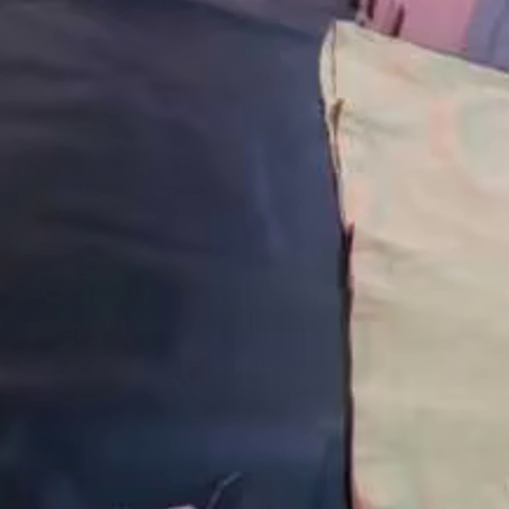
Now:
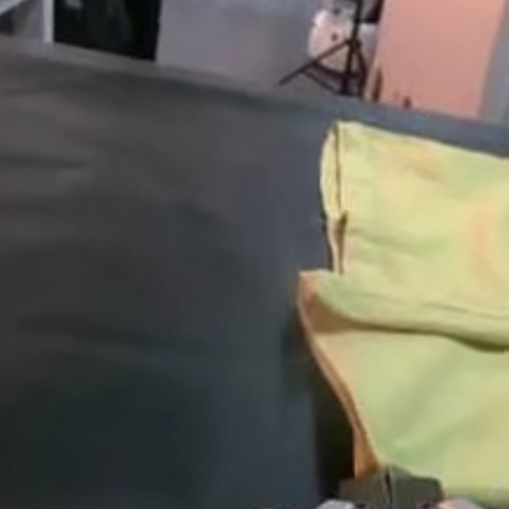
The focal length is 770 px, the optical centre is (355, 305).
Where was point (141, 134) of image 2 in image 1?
[141, 49]
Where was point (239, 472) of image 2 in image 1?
[209, 345]
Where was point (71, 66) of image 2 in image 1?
out of view
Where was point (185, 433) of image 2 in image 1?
[170, 313]
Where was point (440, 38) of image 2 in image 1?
out of view
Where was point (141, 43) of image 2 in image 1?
out of view
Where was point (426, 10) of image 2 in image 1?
out of view
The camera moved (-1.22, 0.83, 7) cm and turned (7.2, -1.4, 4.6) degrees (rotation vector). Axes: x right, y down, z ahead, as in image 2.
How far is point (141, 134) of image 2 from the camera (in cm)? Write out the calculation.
Match in image 1: (141, 49)
Lens distortion: small
Without the rotation = (141, 49) rotated by (-7.2, 1.4, -4.6) degrees = (152, 170)
Parallax in y = 170 − 134 = 36 px
Pixels from centre = 170 − 305 = -135 px
Depth = (focal length × move down − pixels from centre × move ahead) / parallax = (770 × 0.83 − (-135) × 7) / 36 = (639.1 − (-945)) / 36 = 1584.1 / 36 = 44.0 cm
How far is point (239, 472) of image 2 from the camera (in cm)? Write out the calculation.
Match in image 1: (209, 345)
Lens distortion: small
Without the rotation = (209, 345) rotated by (-7.2, 1.4, -4.6) degrees = (234, 454)
Parallax in y = 454 − 472 = -18 px
Pixels from centre = 454 − 305 = 149 px
Depth = (focal length × move down − pixels from centre × move ahead) / parallax = (770 × 0.83 − 149 × 7) / (-18) = (639.1 − 1043) / (-18) = -403.9 / (-18) = 22.4 cm
